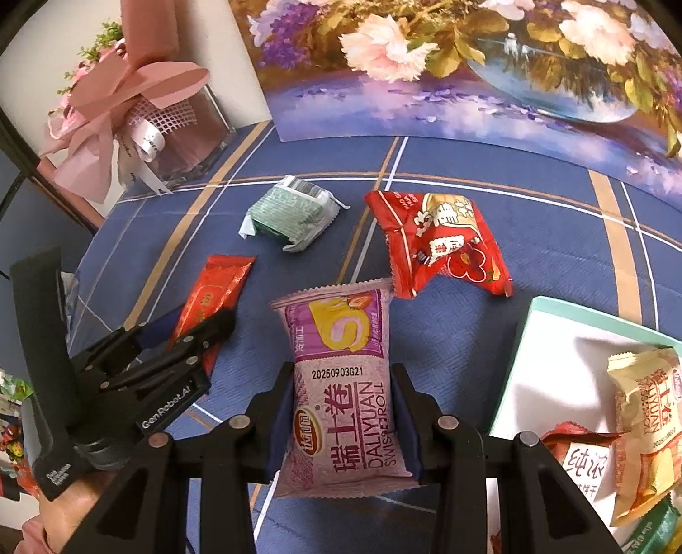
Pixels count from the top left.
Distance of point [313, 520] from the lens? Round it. around 11 cm
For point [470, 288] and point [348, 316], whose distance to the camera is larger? point [470, 288]
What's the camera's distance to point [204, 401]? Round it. around 17 cm
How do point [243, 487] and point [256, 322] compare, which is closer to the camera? point [243, 487]
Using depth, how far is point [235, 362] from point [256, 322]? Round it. around 3 cm
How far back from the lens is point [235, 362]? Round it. around 18 cm
